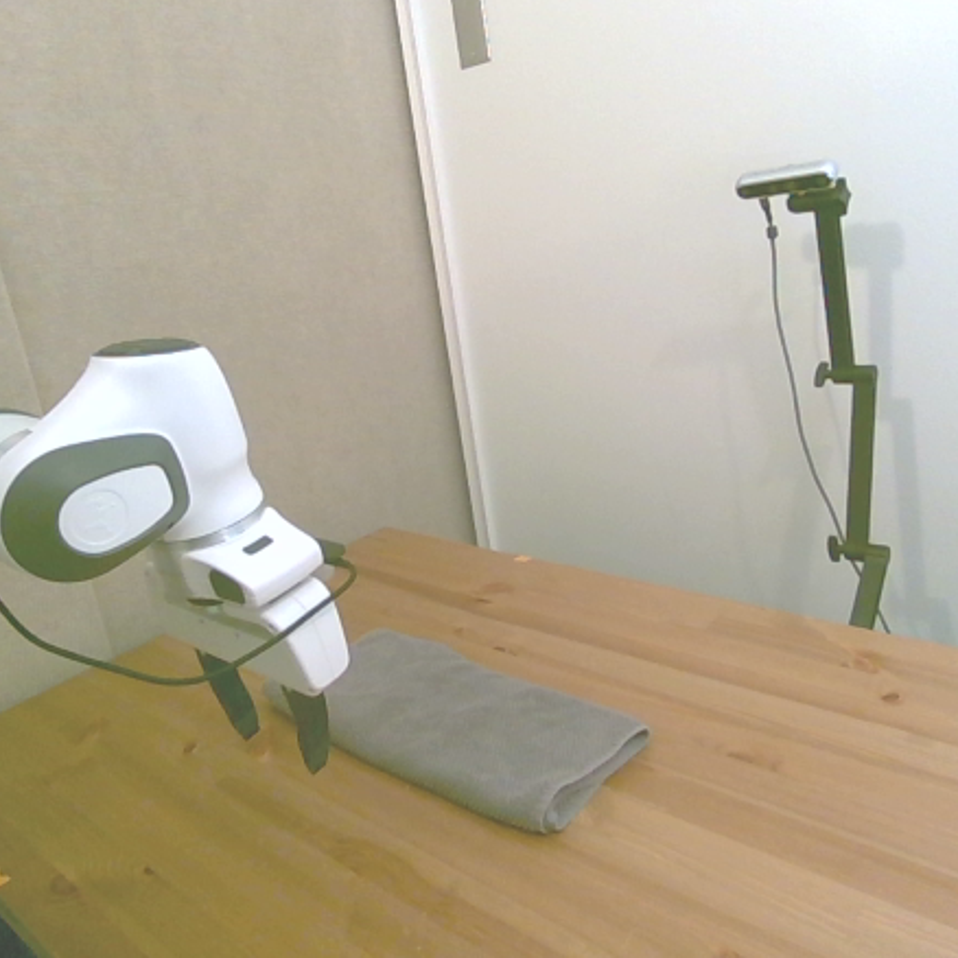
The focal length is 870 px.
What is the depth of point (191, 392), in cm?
57.6
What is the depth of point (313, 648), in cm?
60.2
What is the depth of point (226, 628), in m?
0.65
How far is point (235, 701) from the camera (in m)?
0.72
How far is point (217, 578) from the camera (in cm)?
59.5
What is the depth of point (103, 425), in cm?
53.9
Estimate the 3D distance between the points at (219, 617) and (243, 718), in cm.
12.5
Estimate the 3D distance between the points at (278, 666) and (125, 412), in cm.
21.1
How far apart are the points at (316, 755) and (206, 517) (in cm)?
21.7
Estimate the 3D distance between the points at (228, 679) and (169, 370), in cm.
28.4
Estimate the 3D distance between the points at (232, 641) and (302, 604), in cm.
9.3
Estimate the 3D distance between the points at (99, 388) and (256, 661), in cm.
23.0
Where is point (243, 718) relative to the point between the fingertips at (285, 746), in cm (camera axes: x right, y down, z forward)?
-3.8, -1.9, 1.4
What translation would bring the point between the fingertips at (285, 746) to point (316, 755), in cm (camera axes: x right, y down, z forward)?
3.4, -0.7, -3.8
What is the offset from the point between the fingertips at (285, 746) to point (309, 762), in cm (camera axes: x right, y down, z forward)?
3.0, -0.3, -4.2
